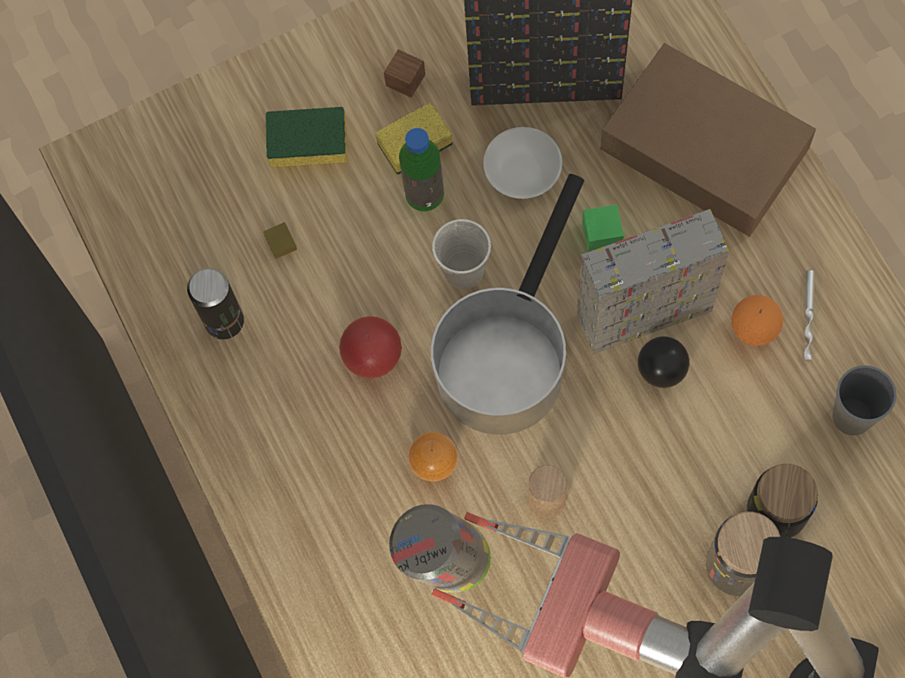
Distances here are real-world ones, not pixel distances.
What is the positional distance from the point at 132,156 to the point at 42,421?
77.5cm

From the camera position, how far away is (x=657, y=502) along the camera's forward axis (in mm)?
2217

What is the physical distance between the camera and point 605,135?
233.2 cm

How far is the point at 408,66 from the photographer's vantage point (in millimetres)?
2390

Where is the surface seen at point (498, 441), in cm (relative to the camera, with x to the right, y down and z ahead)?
(5.9, 13.3, 225.1)

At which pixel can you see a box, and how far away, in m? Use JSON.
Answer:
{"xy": [651, 280], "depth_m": 2.096}

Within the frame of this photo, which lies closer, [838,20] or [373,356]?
[373,356]

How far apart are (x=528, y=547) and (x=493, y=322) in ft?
0.996

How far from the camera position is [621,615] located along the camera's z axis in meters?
1.820

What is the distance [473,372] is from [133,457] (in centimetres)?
55.7

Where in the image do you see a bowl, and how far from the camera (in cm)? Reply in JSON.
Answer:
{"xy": [523, 163], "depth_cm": 237.5}

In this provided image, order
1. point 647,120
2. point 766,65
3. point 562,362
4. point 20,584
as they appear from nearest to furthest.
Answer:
point 562,362 → point 647,120 → point 20,584 → point 766,65

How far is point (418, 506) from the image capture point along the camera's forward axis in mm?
1893

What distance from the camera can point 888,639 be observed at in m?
2.147

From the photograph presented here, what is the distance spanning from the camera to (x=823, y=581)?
1620mm

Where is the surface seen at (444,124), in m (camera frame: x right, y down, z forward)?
(-0.011, -0.291, 2.366)

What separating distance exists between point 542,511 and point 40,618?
1132 mm

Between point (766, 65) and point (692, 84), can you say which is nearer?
point (692, 84)

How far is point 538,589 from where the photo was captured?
2186mm
